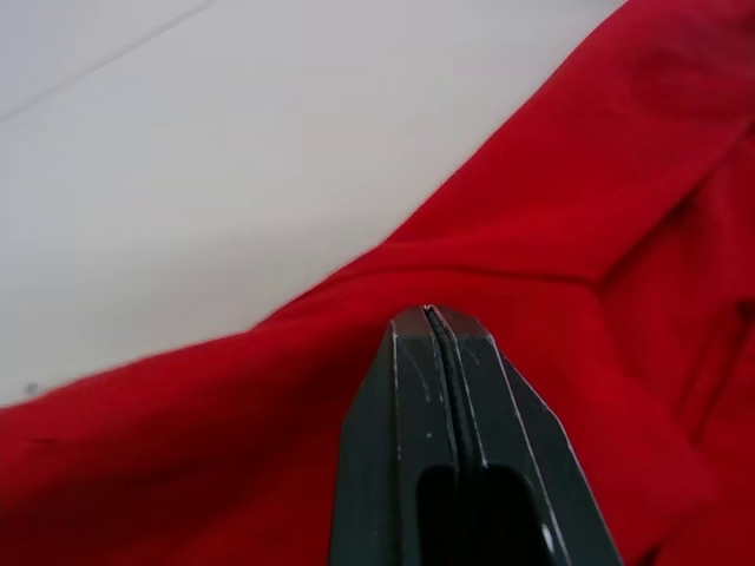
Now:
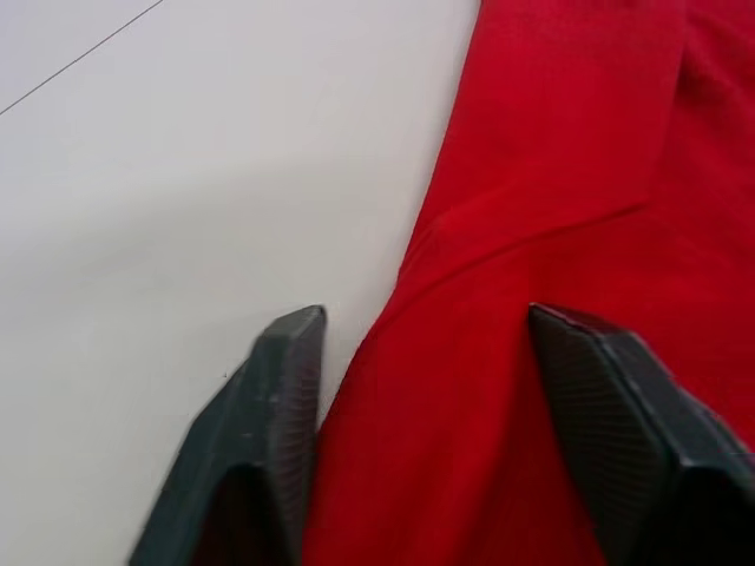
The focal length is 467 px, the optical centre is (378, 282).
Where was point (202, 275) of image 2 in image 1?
[203, 181]
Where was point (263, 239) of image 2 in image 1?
[246, 164]
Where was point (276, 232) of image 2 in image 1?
[255, 160]
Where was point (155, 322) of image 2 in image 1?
[169, 204]
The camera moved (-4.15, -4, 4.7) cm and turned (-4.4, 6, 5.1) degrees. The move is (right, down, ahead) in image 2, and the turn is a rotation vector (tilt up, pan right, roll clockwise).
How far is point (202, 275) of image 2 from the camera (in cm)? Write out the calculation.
In image 1: (203, 181)
Lens distortion: small
Corrected for the turn = (203, 181) rotated by (4.4, -6, -5.1) degrees = (130, 156)
Shift in y = 156 - 275 = -119 px
Pixels from centre = 156 - 282 = -126 px
Depth = (focal length · move down - pixels from centre · move ahead) / shift = (467 · (-4) - (-126) · 4.7) / (-119) = (-1868 - (-592.2)) / (-119) = -1275.8 / (-119) = 10.7 cm
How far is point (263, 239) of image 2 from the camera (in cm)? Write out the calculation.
In image 1: (246, 164)
Lens distortion: small
Corrected for the turn = (246, 164) rotated by (4.4, -6, -5.1) degrees = (175, 135)
Shift in y = 135 - 239 = -104 px
Pixels from centre = 135 - 282 = -147 px
Depth = (focal length · move down - pixels from centre · move ahead) / shift = (467 · (-4) - (-147) · 4.7) / (-104) = (-1868 - (-690.9)) / (-104) = -1177.1 / (-104) = 11.3 cm
